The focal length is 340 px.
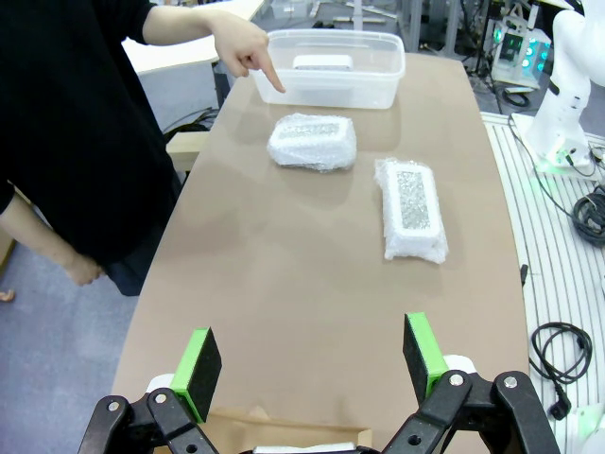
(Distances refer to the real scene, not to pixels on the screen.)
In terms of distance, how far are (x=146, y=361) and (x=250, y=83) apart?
667 millimetres

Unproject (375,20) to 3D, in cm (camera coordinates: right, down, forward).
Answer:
(66.9, -201.5, 280.2)

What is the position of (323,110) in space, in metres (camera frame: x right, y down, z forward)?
(0.039, -0.262, 0.708)

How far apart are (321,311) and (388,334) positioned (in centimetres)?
9.8

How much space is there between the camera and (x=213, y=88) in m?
2.370

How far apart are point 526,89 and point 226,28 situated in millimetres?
2671

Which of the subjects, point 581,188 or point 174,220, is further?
point 581,188

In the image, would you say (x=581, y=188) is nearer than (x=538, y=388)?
No

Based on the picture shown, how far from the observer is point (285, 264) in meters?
0.515

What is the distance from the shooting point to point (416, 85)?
29.57 inches

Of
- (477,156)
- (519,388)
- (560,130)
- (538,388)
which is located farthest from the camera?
(560,130)

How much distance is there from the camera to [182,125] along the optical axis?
6.845 feet

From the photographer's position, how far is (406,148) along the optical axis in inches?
24.88

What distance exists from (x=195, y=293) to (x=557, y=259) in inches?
28.87

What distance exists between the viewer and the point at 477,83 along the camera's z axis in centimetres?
220.8

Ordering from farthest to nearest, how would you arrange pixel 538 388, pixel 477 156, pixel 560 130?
pixel 560 130 → pixel 477 156 → pixel 538 388

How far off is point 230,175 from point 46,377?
1589mm

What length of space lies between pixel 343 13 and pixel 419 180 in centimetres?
328.6

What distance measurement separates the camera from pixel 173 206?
0.774 meters

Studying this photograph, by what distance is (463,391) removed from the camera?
87 mm

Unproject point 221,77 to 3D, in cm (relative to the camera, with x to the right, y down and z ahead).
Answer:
(-45.4, -83.8, 169.7)

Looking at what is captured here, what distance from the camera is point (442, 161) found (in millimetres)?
609

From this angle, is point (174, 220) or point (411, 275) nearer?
point (411, 275)
